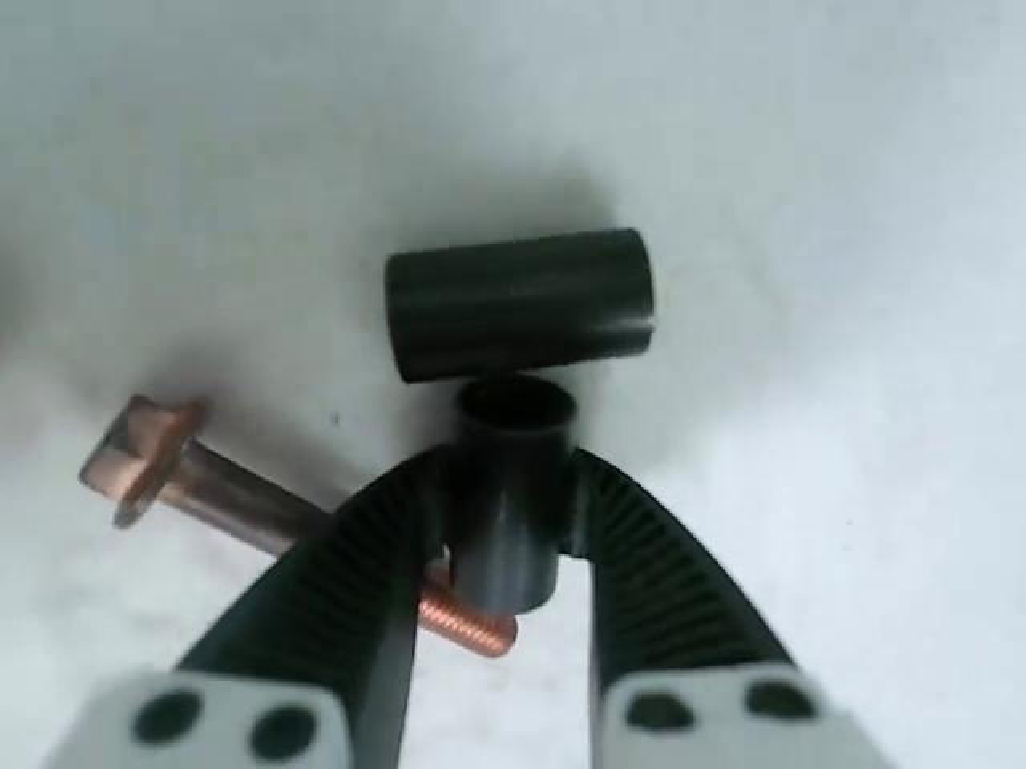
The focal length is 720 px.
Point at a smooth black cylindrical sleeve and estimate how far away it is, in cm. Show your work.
Location: (497, 308)
Edges: (388, 320), (652, 290)
Apparent span = sqrt((652 - 388)^2 + (320 - 290)^2) = 266 px
Actual span ≈ 3.6 cm
Distance = focal length * actual span / apparent span = 720 * 3.6 / 266 = 9.7 cm
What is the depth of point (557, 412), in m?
0.11
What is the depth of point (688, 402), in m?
0.12
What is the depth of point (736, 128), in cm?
10.5
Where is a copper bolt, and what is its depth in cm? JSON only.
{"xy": [151, 457], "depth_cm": 9.8}
